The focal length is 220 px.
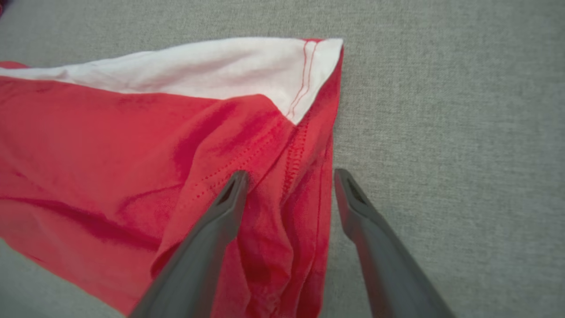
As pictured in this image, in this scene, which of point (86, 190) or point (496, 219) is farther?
point (86, 190)

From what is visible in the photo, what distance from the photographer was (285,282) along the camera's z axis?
0.329 feet

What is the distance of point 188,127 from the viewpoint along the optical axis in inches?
4.22

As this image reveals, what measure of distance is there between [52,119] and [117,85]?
0.059 m

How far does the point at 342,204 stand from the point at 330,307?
5.6cm

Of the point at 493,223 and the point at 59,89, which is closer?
the point at 493,223

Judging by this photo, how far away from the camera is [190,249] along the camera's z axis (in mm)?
64

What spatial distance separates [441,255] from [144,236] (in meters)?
0.146

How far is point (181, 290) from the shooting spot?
54mm

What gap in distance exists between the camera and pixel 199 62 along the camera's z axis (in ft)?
0.359

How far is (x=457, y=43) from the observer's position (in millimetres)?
108

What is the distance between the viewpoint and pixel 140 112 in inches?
4.98

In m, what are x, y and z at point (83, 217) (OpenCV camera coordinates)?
(-0.115, 0.035, 0.122)

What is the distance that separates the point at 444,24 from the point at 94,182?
209 millimetres

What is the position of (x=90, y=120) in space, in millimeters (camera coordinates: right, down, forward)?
(-118, -23, 131)

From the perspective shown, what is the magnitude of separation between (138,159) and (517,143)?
0.190 metres

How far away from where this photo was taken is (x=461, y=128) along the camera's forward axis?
0.101 m

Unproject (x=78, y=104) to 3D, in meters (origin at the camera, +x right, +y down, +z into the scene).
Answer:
(-0.129, -0.034, 0.134)

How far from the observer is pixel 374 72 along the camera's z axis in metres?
0.114

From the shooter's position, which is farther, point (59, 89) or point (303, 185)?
point (59, 89)

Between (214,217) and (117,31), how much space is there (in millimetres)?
178
